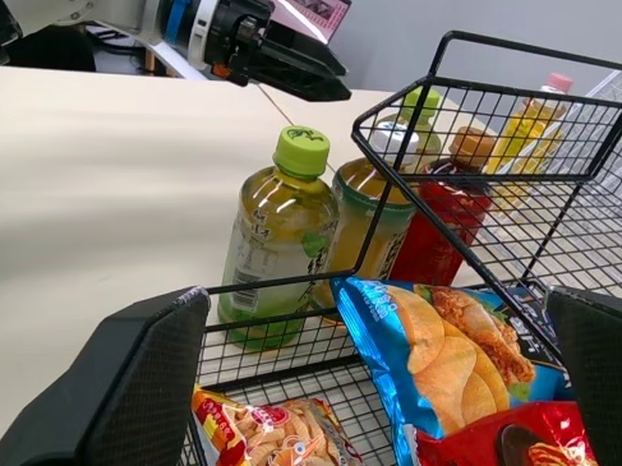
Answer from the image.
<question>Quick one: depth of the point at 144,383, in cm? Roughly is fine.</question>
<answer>7</answer>
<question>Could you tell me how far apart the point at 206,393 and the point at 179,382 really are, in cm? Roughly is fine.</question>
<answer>17</answer>
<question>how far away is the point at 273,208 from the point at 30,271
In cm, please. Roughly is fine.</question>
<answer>20</answer>
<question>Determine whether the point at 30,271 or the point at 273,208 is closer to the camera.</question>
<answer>point at 273,208</answer>
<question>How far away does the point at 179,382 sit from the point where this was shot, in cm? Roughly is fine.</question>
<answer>9</answer>
